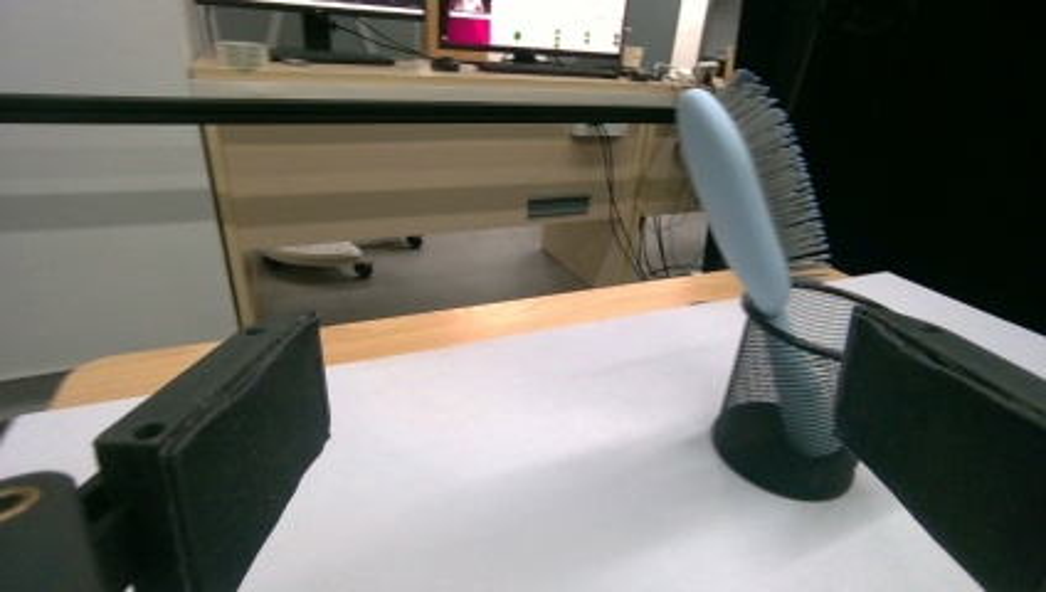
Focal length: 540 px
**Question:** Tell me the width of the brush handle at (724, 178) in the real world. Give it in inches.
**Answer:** 1.1 inches

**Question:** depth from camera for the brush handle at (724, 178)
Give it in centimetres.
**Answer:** 23.3 centimetres

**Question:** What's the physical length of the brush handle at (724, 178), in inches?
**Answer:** 4.7 inches

